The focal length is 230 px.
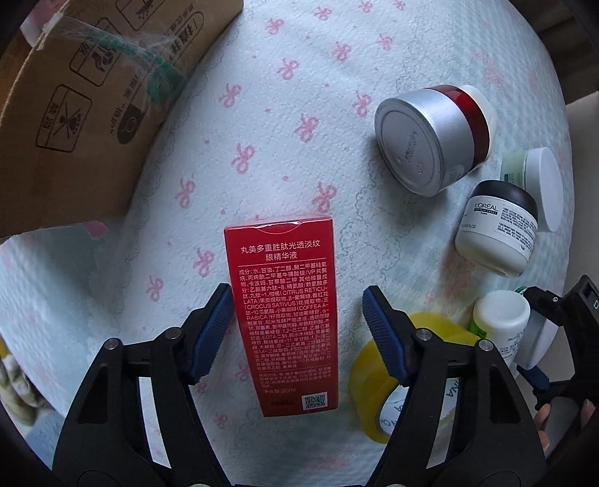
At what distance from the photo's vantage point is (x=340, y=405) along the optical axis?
0.503ft

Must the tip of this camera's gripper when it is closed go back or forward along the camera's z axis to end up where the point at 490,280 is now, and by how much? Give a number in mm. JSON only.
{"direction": "forward", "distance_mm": 29}

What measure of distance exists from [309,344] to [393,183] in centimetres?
11.2

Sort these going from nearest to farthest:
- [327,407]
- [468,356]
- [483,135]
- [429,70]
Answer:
[468,356] < [483,135] < [327,407] < [429,70]

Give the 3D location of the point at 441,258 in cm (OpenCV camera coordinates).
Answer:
(10.7, 2.2, 15.0)

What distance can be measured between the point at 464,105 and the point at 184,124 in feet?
0.554

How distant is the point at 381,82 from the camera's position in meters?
0.136

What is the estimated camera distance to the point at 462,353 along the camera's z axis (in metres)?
0.063

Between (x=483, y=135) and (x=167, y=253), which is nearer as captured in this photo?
(x=483, y=135)

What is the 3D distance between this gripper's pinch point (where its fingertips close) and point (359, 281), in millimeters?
43

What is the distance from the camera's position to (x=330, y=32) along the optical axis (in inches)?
5.04

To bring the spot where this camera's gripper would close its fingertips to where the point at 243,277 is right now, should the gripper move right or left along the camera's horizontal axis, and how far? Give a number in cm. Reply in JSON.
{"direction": "left", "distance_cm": 2.6}

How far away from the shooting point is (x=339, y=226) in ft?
0.466

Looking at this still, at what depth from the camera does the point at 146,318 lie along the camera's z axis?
0.132 meters

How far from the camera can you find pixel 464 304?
0.521 ft

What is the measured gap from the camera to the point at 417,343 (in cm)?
7.0

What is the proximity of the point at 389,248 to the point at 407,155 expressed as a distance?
64mm

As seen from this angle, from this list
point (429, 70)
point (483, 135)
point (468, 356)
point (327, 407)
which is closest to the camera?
point (468, 356)

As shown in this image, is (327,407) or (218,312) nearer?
(218,312)

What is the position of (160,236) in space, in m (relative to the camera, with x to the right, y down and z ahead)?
(-0.091, 0.005, 0.131)

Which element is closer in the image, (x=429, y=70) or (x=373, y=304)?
(x=373, y=304)

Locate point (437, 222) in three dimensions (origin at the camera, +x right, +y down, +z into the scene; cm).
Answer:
(10.1, -0.6, 14.8)

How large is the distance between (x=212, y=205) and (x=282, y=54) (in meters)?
0.115

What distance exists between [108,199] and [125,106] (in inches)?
2.13

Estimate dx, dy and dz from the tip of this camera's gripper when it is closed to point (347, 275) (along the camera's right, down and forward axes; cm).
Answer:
(3.1, -0.5, 1.5)

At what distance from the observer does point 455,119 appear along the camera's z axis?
0.283 ft

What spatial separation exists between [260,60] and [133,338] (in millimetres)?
226
